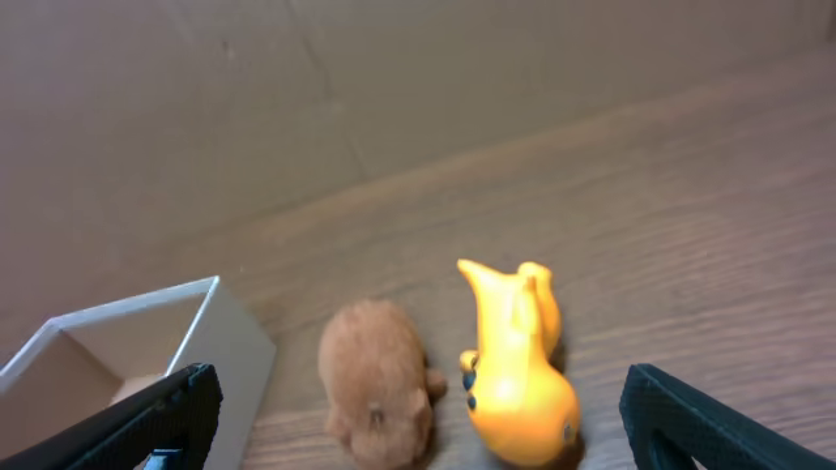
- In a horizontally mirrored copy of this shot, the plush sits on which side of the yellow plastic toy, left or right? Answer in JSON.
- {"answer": "right"}
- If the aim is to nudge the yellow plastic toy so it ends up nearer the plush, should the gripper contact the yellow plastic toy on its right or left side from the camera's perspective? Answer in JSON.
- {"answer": "right"}
